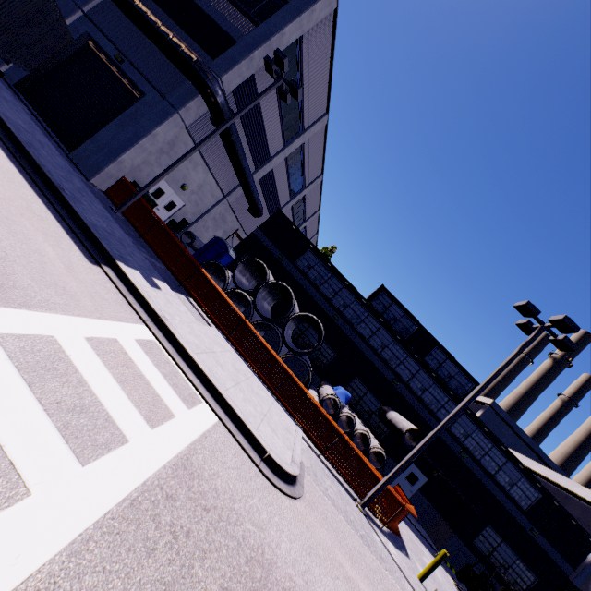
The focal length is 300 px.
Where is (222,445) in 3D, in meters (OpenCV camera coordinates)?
(-1.48, 3.02, 5.94)

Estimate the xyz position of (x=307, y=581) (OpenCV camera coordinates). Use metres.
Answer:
(0.19, 4.79, 4.95)

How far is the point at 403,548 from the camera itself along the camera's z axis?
11.7m

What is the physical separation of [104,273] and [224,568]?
6.67 metres

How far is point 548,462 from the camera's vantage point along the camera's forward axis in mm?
36812

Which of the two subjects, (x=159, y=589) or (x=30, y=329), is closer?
(x=159, y=589)

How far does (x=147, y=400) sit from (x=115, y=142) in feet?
43.7

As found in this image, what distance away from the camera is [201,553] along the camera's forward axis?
3.57 metres

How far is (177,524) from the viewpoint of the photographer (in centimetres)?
360

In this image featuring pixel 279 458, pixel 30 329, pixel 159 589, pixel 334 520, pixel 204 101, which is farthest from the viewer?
pixel 204 101

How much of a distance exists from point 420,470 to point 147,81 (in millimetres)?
28583

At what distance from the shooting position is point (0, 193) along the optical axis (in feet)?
19.6

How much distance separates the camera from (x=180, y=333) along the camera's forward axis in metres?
7.93

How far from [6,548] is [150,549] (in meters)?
1.36

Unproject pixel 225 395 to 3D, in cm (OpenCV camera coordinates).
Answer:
(-172, 246, 727)

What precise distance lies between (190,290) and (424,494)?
21.3 meters

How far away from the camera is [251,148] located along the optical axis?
63.7 feet

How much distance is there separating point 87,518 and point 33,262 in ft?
14.5

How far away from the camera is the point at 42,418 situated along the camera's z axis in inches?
123

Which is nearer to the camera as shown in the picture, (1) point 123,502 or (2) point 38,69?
(1) point 123,502

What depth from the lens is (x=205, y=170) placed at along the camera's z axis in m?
18.0

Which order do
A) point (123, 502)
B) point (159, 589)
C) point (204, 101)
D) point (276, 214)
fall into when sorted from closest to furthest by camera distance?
point (159, 589)
point (123, 502)
point (204, 101)
point (276, 214)
